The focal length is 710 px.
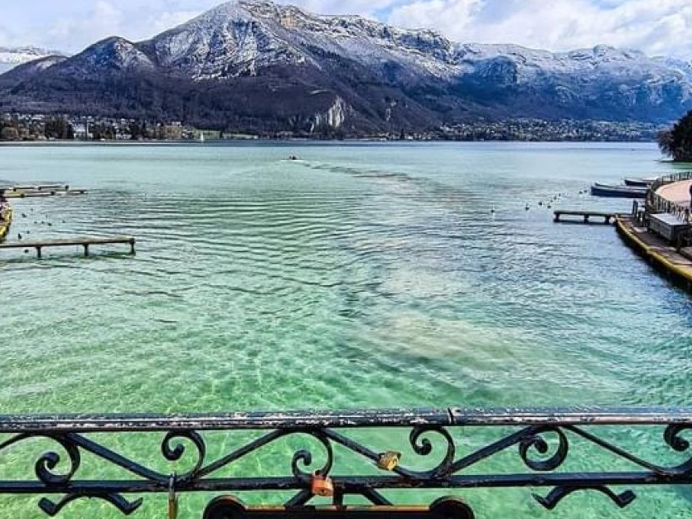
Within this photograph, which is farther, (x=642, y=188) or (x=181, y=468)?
(x=642, y=188)

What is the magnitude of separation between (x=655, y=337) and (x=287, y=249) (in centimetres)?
1862

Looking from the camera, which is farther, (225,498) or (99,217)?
(99,217)

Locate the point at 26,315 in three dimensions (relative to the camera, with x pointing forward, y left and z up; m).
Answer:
(22.28, 10.28, -1.80)

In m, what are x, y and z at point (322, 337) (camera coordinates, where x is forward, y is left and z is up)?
(20.03, 0.66, -2.23)

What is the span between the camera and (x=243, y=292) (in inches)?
1016

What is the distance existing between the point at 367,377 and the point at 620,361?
6869 millimetres

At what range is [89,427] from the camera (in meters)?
2.12

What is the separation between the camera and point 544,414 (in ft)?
7.40

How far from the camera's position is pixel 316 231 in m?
41.4

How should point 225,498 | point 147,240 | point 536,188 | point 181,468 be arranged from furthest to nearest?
point 536,188
point 147,240
point 181,468
point 225,498

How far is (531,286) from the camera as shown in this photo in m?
27.8

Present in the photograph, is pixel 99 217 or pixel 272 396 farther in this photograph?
pixel 99 217

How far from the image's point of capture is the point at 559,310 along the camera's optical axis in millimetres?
24160

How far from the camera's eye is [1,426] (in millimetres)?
2174

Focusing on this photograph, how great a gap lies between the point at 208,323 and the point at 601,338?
11.6 metres

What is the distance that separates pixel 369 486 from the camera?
7.12 ft

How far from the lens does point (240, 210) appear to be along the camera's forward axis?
171 feet

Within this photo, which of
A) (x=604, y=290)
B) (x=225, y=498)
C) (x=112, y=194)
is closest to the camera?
(x=225, y=498)

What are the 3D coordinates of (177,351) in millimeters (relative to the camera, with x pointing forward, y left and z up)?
(18621, 4487, -2465)

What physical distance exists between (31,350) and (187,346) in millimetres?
4136

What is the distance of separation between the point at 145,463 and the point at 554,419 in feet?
36.6

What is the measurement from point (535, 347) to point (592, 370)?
1999mm
